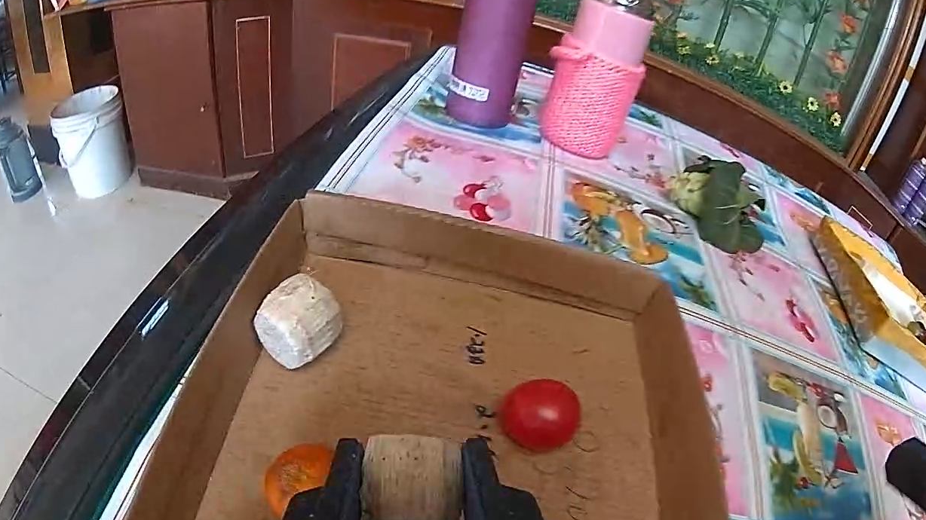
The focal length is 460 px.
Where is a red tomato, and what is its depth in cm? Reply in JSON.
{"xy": [541, 415], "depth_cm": 17.7}
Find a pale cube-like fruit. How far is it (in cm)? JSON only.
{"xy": [298, 321], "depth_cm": 18.5}
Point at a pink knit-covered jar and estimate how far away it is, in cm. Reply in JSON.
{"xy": [604, 65], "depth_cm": 31.8}
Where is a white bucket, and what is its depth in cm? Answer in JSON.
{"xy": [93, 140], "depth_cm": 128.0}
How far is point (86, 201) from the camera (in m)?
1.439
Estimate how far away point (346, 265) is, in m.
0.251
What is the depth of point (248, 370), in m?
0.197
